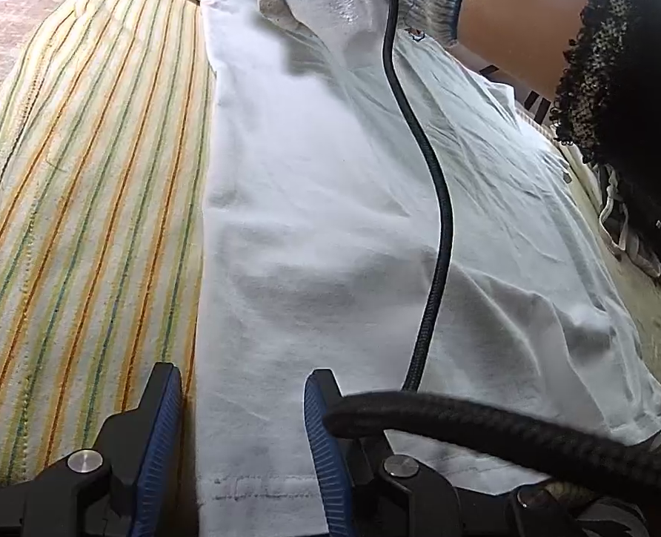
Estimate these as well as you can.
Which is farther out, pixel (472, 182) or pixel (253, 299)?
pixel (472, 182)
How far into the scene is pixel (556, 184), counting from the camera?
45.5 cm
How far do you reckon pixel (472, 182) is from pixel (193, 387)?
26.0 cm
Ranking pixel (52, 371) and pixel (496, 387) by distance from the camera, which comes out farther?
pixel (496, 387)
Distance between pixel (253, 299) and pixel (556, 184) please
42.7 cm
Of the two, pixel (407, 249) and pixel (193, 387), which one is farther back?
pixel (407, 249)
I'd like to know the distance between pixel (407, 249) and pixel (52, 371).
14.1 cm
